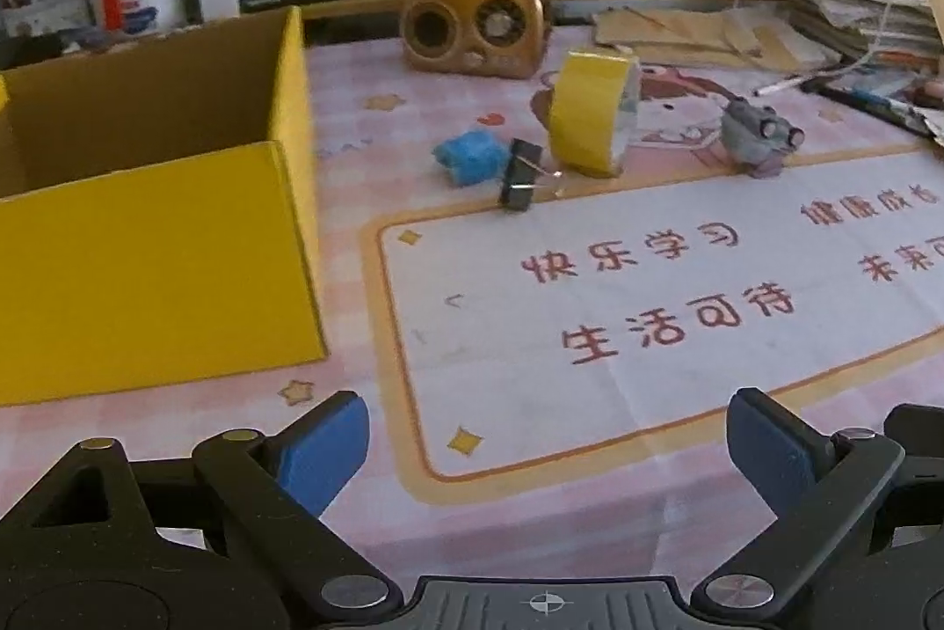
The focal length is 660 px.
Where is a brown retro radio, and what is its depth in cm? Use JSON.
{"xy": [474, 30], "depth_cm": 56.6}
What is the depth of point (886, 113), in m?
0.564
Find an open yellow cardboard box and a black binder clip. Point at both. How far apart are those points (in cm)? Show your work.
Open yellow cardboard box: at (100, 241), depth: about 22.4 cm
Black binder clip: at (522, 179), depth: about 40.1 cm
Difference across the image: about 17.2 cm
Depth difference = 40.1 - 22.4 = 17.7 cm
Distance = sqrt(difference across the image^2 + depth difference^2) = sqrt(17.2^2 + 17.7^2) = 24.7 cm
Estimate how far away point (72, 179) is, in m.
0.391
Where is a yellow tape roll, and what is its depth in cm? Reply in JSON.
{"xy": [592, 113], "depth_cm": 40.6}
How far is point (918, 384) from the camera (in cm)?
29.6
